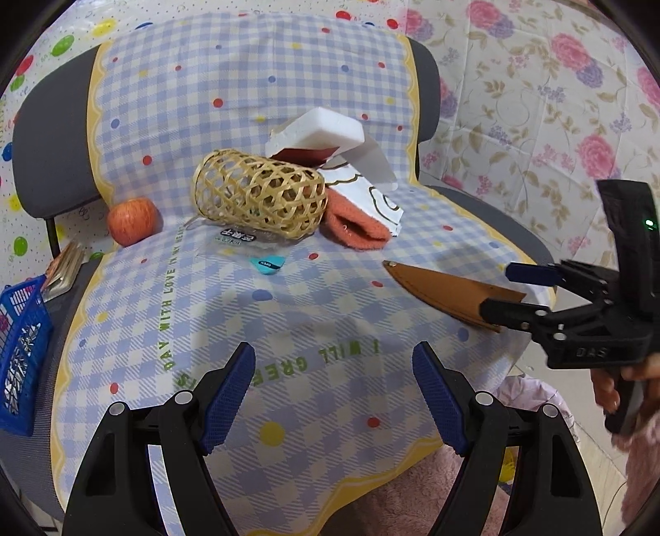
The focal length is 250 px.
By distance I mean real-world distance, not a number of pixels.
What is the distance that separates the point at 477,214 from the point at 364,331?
0.337m

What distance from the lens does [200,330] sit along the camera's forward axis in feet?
0.547

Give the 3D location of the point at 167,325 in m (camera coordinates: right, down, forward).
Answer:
(-0.131, 0.036, 0.170)

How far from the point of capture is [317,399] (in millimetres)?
143

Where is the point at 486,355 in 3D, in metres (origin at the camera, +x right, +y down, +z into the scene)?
(0.134, 0.065, 0.186)

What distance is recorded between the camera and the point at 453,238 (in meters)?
0.309

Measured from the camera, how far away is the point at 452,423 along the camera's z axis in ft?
0.215

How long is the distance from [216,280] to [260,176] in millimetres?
97

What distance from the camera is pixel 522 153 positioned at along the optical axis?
0.440 meters

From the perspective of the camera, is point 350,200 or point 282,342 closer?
point 282,342

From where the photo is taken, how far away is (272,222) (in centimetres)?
21.7

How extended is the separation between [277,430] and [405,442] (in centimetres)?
11.4

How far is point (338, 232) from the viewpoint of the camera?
240 millimetres

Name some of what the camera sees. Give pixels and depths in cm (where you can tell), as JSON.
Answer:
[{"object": "woven bamboo basket", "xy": [259, 193], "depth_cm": 20.5}, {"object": "blue basket", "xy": [20, 351]}, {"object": "pink trash bag", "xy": [532, 391], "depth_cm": 32.9}, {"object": "white foam block", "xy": [317, 132], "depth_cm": 21.7}, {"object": "small teal tag", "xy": [268, 264], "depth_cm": 21.5}, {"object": "white printed wrapper", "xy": [375, 198], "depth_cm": 30.7}]

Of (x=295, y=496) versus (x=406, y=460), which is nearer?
(x=295, y=496)

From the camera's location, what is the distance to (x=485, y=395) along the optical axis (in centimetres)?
6.9

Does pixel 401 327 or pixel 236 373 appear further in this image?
pixel 401 327

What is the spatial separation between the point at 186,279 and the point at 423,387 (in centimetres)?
21.3
